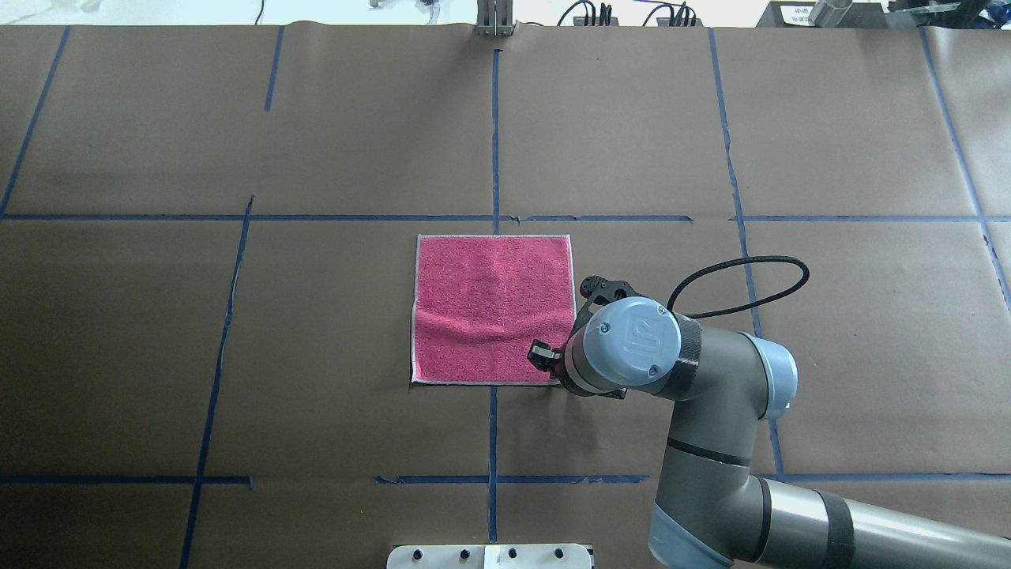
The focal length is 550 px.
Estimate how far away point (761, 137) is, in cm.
95.7
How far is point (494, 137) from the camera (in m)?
0.951
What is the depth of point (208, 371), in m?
0.803
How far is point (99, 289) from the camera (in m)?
0.851
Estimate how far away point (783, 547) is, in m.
0.470
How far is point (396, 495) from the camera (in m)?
0.748
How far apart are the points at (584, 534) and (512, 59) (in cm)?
80.3
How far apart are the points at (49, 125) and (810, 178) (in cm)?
129.8
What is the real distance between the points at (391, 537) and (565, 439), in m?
0.267
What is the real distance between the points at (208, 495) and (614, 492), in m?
0.549
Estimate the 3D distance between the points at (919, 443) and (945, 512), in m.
0.090
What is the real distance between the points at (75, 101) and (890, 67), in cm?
147.0
